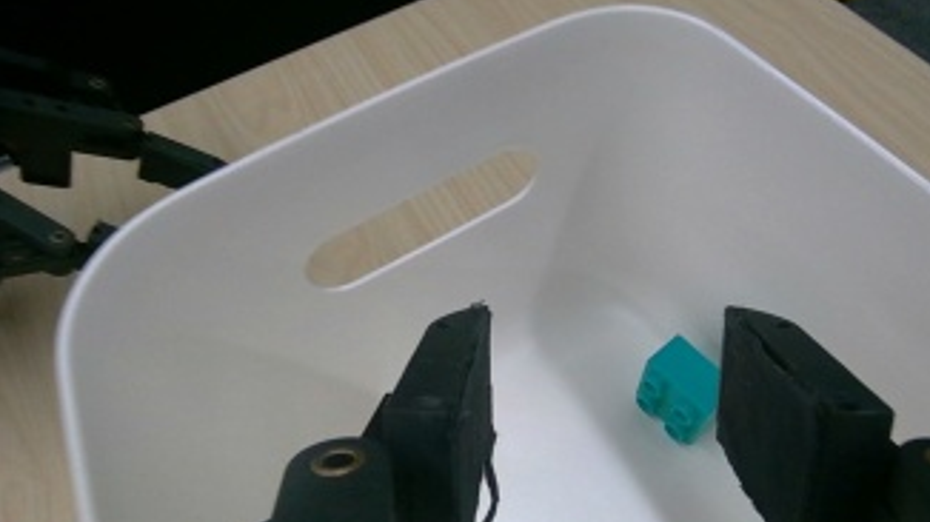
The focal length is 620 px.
Tell me if the teal block would slide into a 0.061 m opening without touching the sides. Return a boolean.
true
What's the z-distance of the teal block from the camera (meters)?
0.24 m
